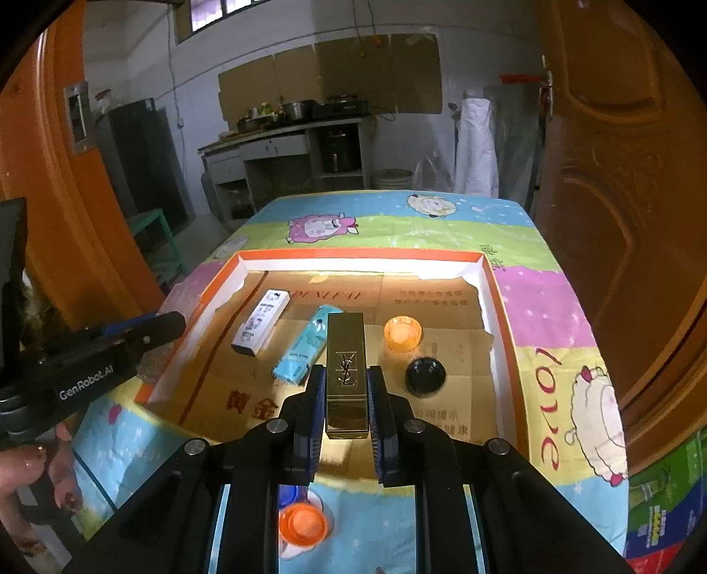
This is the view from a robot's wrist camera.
### Estimate how far from the lens the teal box seen at <305, 344> is. In millimeters, please. Roughly is fine. Say it as you would aloud.
two hundred twenty-one millimetres

### Estimate how far from the lens the black cap seen at <425, 375> is. In millimeters, please. Roughly is fine. Say it as you would aloud.
one hundred eighty-nine millimetres

### Estimate how far from the lens the orange cap seen at <303, 526> is. In millimeters, please. Roughly is fine. Say it as you would aloud.
one hundred twenty-two millimetres

### Estimate how far from the lens the white box seen at <262, 322> is. In millimeters, please. Roughly is fine. Say it as you would aloud.
two hundred forty-seven millimetres

